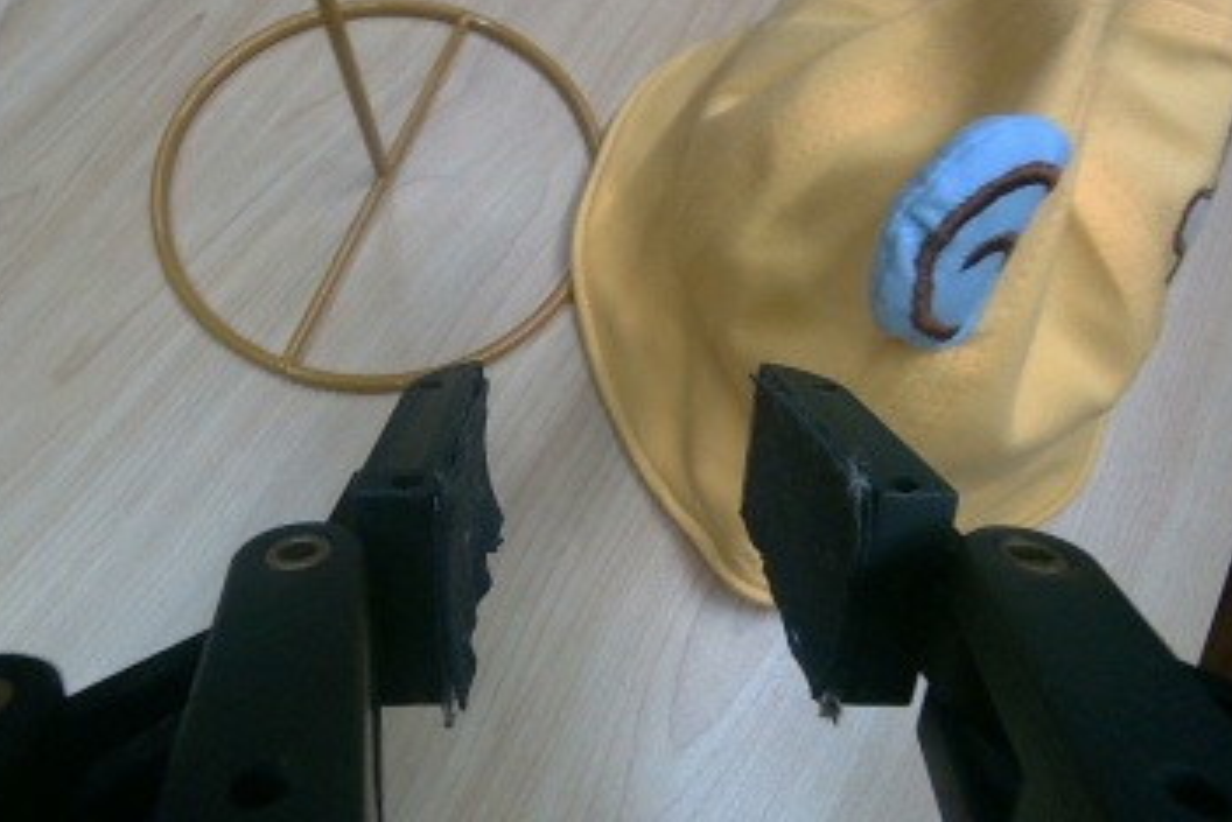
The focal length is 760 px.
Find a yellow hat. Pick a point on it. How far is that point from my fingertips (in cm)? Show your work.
Where the fingertips would meet: at (614, 453), depth ≈ 11.4 cm
Yellow hat: at (894, 246), depth ≈ 13.3 cm
Ahead = object depth - fingertip depth = 13.3 - 11.4 = 1.9 cm
Right of the fingertips ≈ 5.1 cm
Down from the fingertips ≈ -3.5 cm
Distance = √(ahead² + right² + down²) = √(1.9² + 5.1² + (-3.5)²) = 6.5 cm
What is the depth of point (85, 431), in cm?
24.1
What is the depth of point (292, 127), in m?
0.278
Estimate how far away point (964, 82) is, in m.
0.166
